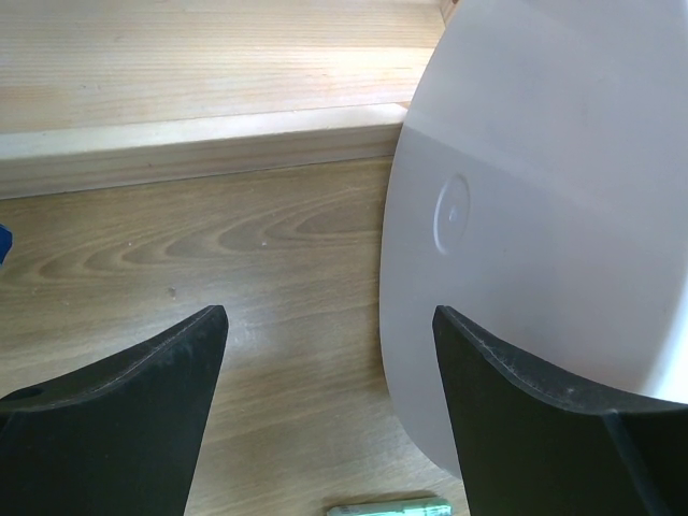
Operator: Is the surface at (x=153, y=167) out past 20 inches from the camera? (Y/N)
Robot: N.
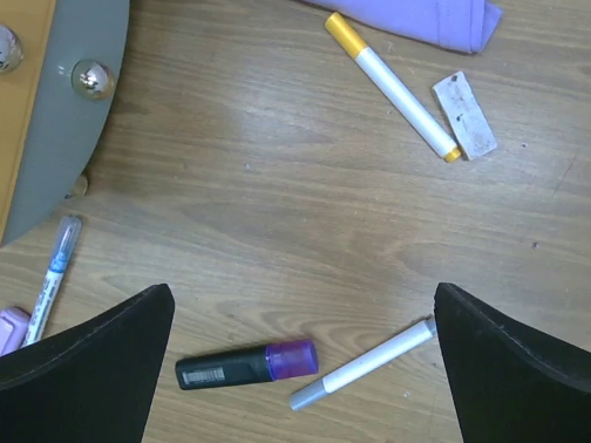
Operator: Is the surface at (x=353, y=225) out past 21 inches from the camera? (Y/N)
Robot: N.
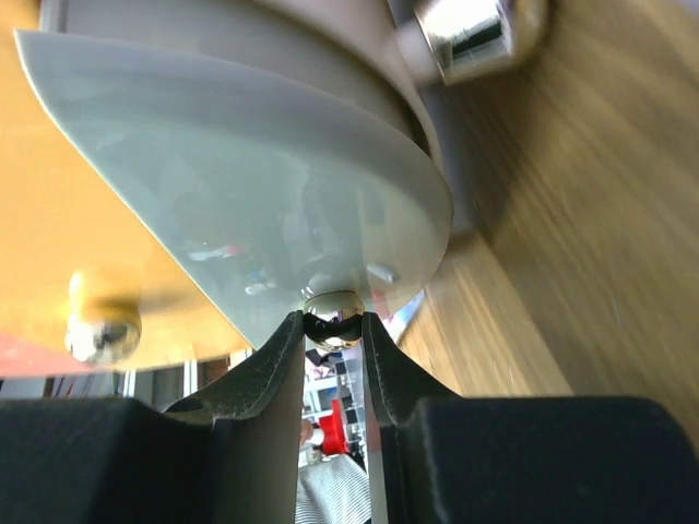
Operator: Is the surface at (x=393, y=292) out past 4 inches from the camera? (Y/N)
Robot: Y.
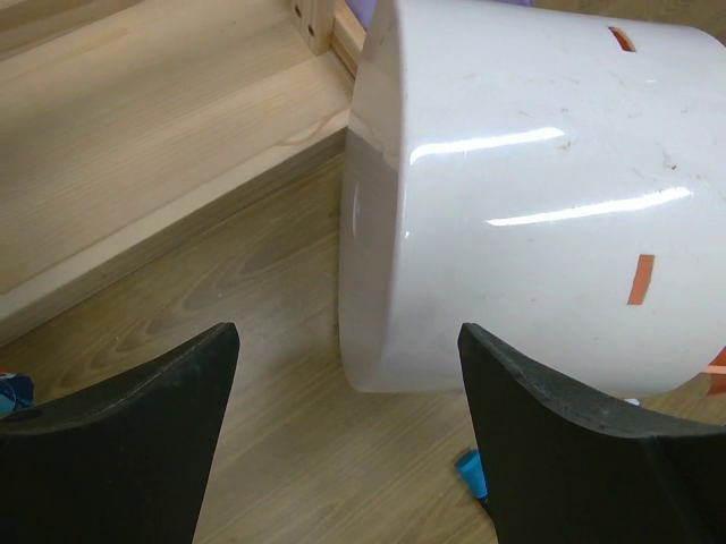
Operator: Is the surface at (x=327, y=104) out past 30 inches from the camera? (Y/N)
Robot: N.
